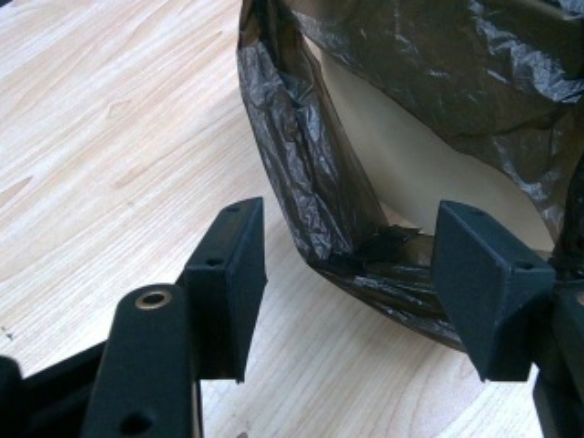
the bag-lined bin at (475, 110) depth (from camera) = 4.3 inches
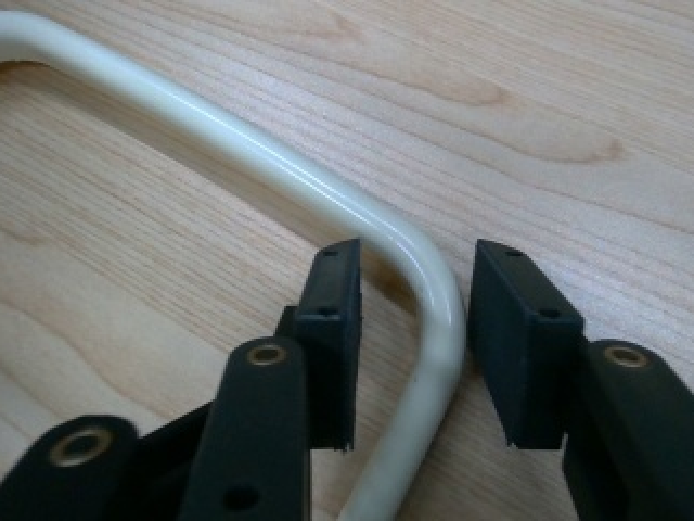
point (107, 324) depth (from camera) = 4.6 inches
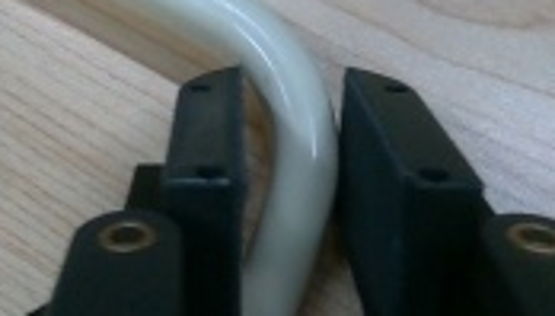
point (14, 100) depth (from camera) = 4.4 inches
